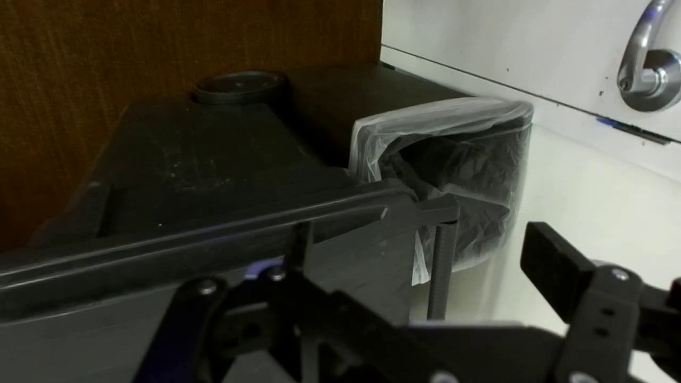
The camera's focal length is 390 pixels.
The depth of the spot at pixel [450, 84] minus the depth of the spot at pixel [423, 206] comes out to 0.52 m.
The spot at pixel [604, 185] has a depth from the camera of 0.68 m.
Between the spot at pixel [550, 279] and the spot at pixel [134, 121], the one lying at greater depth is the spot at pixel [134, 121].
Measured from the camera, the spot at pixel [1, 77] is 1.14 m away.
The distance from the camera to the spot at pixel [473, 21] is 0.93 m.
Going straight from the spot at pixel [473, 21] to the spot at pixel [550, 279] covers 0.93 m.
